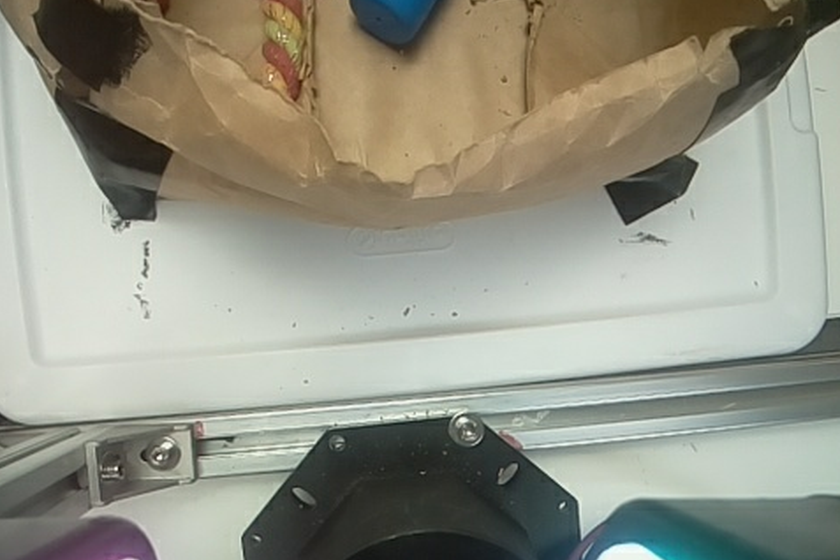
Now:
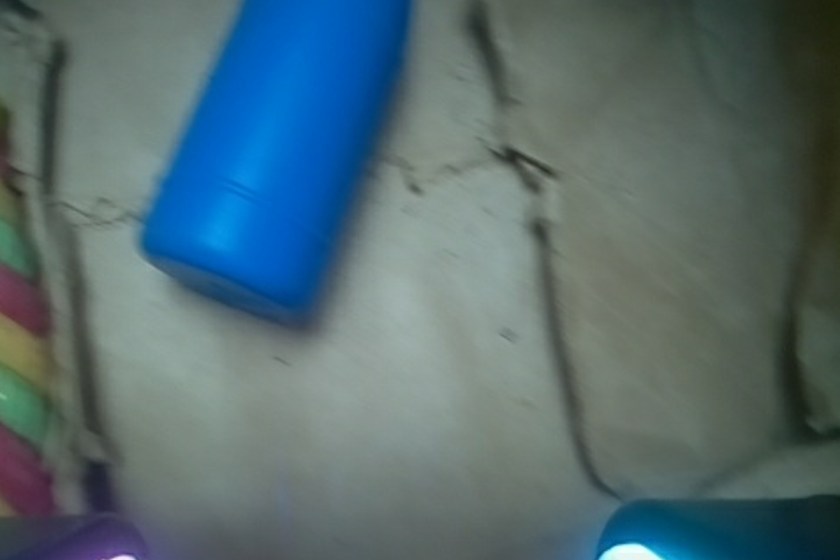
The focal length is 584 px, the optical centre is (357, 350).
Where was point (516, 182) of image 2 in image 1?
[523, 7]
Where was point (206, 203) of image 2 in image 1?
out of view
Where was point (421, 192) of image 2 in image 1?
[476, 5]
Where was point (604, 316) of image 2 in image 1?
[552, 77]
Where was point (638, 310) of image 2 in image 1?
[569, 78]
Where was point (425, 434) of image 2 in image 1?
[454, 113]
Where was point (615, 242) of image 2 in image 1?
[565, 43]
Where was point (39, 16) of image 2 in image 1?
out of view
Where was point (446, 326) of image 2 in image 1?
[475, 68]
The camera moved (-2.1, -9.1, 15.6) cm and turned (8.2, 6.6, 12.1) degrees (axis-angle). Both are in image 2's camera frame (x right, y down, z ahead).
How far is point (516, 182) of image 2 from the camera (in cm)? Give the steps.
Same point in image 1: (523, 7)
Lens distortion: too large to triangulate
Depth by eye ≈ 12.8 cm
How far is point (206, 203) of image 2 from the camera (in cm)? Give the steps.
Same point in image 1: out of view, so can't triangulate
Depth by eye ≈ 9.7 cm
